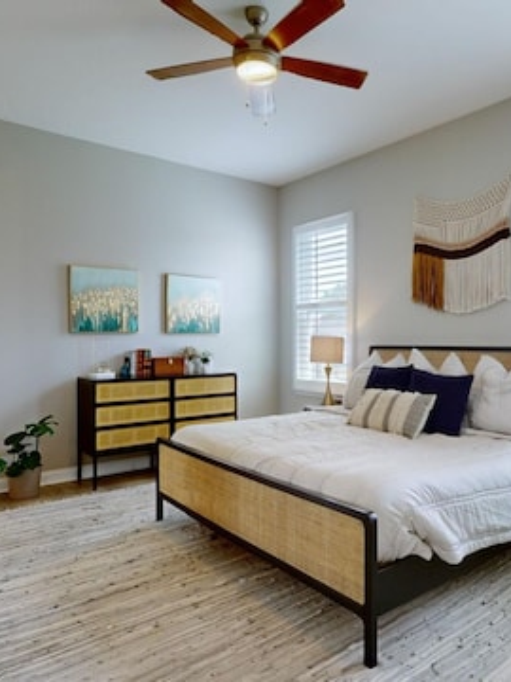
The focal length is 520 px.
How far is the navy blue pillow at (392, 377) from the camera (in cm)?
392.8
